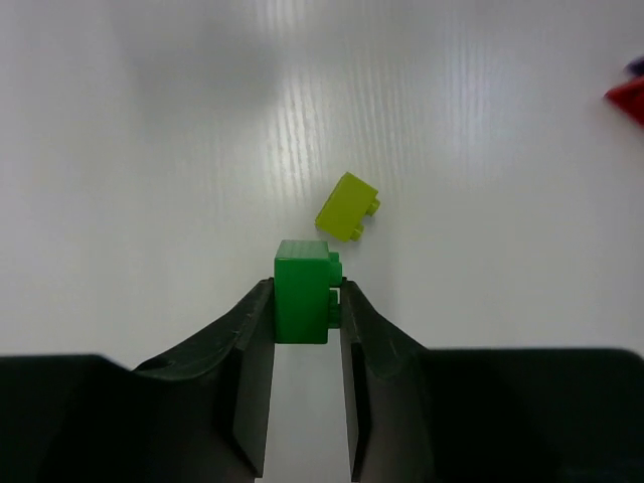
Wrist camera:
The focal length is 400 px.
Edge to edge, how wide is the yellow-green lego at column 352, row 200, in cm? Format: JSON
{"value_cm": 2}
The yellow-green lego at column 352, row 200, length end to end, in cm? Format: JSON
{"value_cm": 3}
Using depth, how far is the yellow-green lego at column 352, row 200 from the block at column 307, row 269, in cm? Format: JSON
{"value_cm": 7}
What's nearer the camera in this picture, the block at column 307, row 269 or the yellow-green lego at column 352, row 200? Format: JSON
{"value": "block"}
